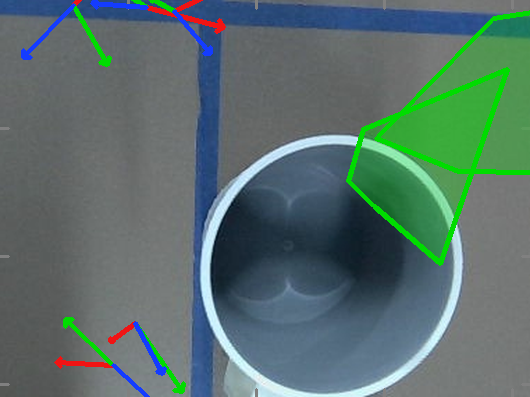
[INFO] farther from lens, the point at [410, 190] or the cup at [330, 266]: the cup at [330, 266]
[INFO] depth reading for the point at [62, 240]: 280 mm
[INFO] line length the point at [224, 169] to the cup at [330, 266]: 65 mm
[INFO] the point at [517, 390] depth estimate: 308 mm
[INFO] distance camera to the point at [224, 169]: 289 mm
